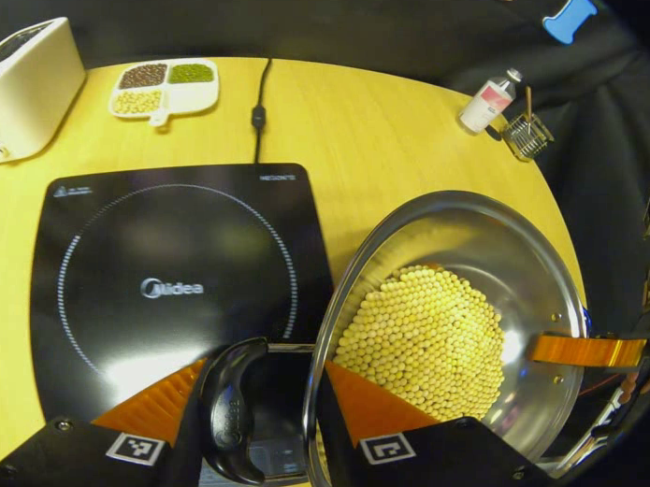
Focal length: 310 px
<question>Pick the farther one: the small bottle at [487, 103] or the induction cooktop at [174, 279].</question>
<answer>the small bottle</answer>
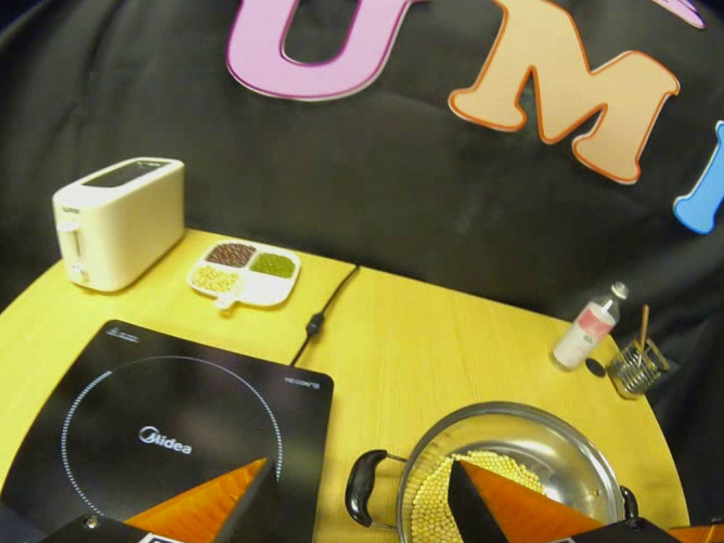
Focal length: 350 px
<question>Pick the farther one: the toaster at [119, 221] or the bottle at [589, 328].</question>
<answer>the bottle</answer>
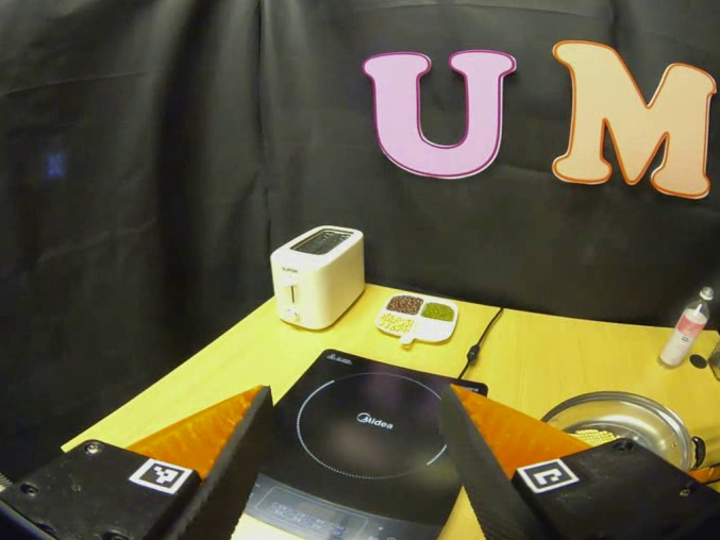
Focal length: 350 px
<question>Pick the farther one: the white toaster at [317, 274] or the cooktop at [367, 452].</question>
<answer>the white toaster</answer>
